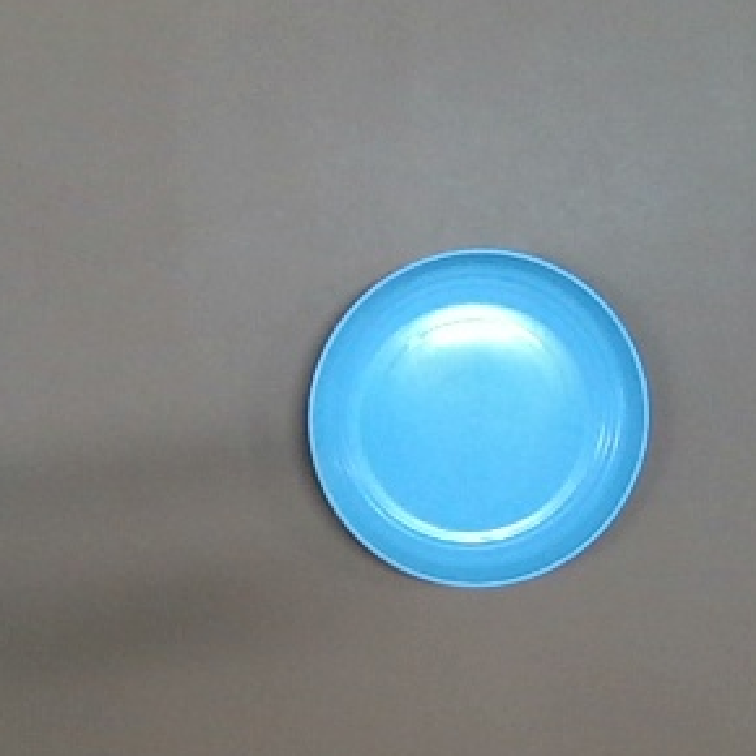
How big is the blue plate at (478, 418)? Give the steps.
Physical size ≈ 19.7 cm
Edges: (308, 419), (650, 419)
Size in the image = 650 − 308 = 342 px
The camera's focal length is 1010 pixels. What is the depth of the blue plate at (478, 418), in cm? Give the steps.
Distance = focal length × physical size ÷ size in the image = 1010 × 19.7 ÷ 342 = 58.2 cm
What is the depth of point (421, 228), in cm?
59.1
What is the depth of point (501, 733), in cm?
63.2
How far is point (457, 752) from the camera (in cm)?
63.3
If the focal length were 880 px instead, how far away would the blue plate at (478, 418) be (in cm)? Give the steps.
Distance = focal length × physical size ÷ size in the image = 880 × 19.7 ÷ 342 = 50.7 cm
